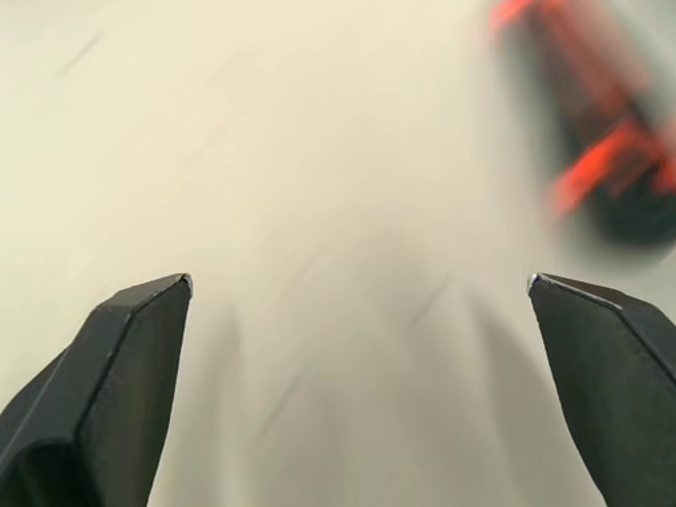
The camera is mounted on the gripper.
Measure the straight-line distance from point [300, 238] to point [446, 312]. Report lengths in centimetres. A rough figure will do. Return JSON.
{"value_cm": 5}
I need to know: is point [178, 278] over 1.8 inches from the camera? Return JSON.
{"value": true}
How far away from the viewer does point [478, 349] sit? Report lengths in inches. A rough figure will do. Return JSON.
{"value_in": 5}
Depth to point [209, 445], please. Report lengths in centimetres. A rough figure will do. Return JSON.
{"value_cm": 12}
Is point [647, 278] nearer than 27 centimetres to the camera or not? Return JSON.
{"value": true}
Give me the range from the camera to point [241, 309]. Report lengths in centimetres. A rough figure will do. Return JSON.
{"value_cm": 14}
